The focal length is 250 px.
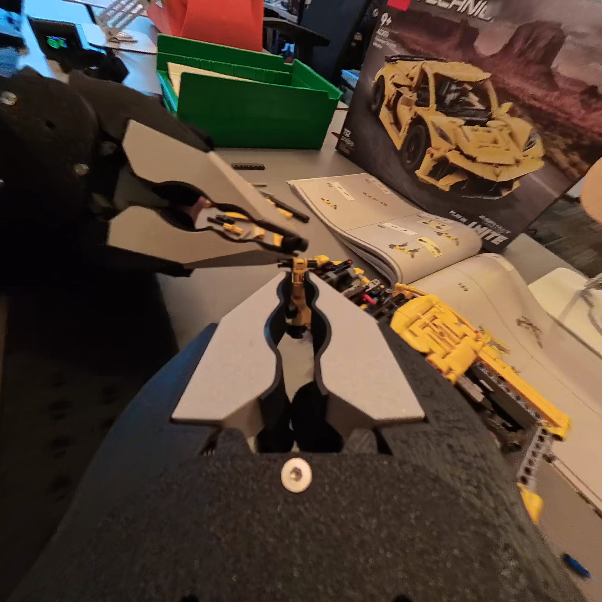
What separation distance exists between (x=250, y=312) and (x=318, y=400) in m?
0.14

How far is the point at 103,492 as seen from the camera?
0.166ft

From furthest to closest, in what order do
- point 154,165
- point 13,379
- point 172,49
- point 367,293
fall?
1. point 172,49
2. point 367,293
3. point 13,379
4. point 154,165

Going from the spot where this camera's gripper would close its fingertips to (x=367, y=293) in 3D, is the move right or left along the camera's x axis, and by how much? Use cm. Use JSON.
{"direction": "right", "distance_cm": 7.0}

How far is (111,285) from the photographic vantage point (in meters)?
0.22

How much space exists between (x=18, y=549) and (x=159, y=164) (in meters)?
0.19

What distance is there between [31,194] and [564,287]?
0.61 m

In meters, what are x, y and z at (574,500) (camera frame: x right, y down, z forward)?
(0.221, 0.161, 0.204)

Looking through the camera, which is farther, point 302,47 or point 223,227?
point 302,47

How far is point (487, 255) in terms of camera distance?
36.6 cm

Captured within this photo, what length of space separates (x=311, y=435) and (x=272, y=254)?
0.458 ft

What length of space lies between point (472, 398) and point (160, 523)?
0.22 metres

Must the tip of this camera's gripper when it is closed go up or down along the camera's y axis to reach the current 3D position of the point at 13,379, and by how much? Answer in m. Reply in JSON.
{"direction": "down", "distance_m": 0.064}

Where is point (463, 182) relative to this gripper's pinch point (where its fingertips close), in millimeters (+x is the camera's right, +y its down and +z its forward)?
(261, -173, 251)

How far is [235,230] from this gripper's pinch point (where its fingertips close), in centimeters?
19.9

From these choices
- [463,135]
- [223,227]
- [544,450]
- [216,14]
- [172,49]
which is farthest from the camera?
[216,14]

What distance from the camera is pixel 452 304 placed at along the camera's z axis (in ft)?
0.94

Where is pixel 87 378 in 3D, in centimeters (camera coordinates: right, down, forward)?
(-14.1, 5.1, 16.7)

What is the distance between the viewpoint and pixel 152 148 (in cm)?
13.0

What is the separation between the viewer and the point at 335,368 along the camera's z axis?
0.254ft

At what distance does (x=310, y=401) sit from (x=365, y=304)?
4.30 inches

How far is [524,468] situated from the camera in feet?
0.56

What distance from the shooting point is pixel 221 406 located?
6.6 cm

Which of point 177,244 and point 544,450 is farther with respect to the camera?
point 544,450

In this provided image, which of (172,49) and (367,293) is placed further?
(172,49)

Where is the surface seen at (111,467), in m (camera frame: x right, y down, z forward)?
(-0.041, 0.036, 0.054)

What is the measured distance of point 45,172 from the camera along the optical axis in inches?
4.96
